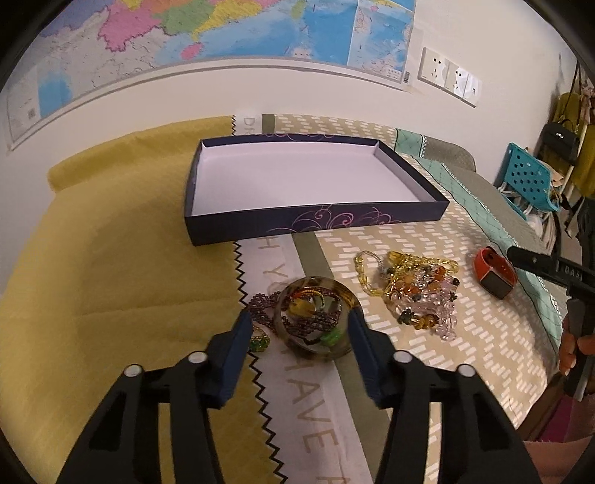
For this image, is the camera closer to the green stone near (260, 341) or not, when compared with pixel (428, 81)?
yes
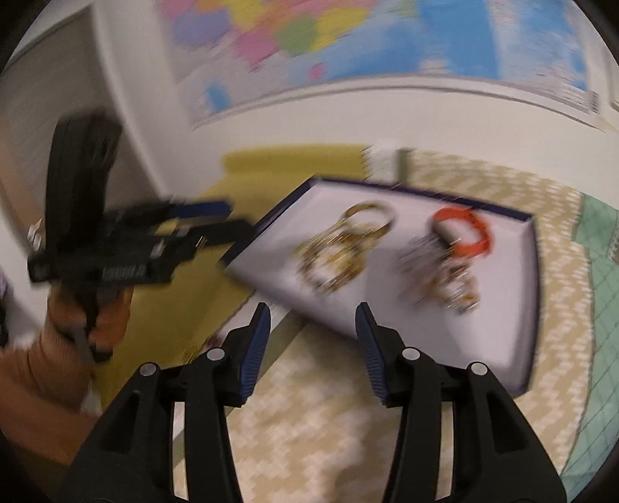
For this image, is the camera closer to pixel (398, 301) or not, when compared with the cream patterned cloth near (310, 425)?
no
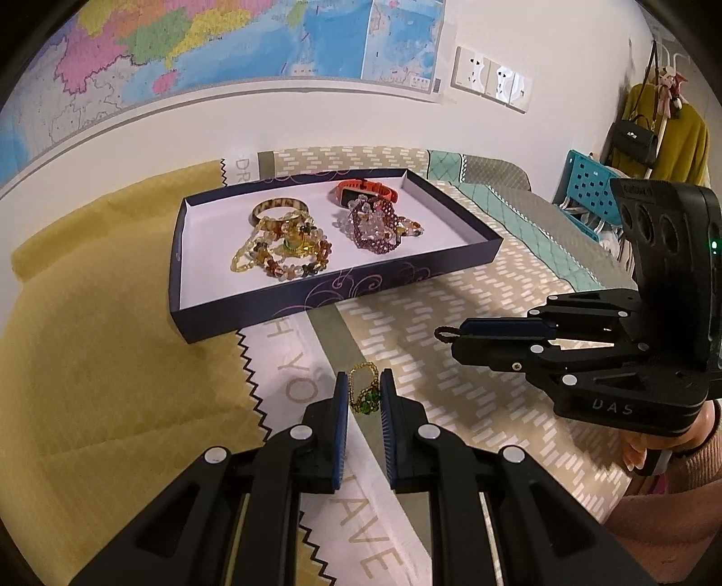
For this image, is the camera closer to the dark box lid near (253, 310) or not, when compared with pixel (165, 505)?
no
